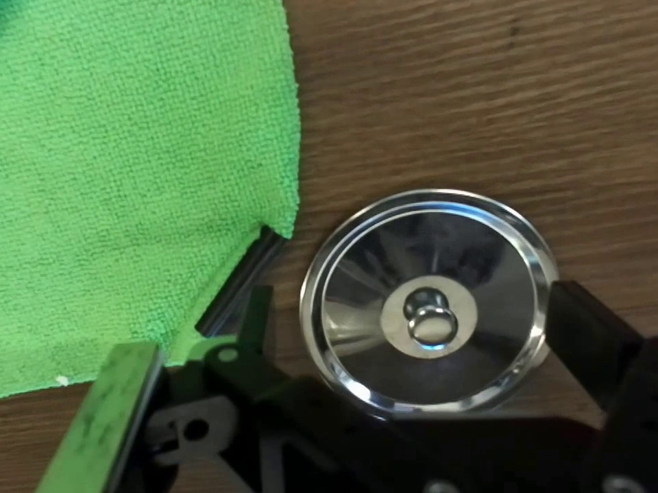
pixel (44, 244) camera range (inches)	7.5
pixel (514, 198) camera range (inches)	7.2
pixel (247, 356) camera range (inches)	4.5
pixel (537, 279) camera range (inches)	7.4
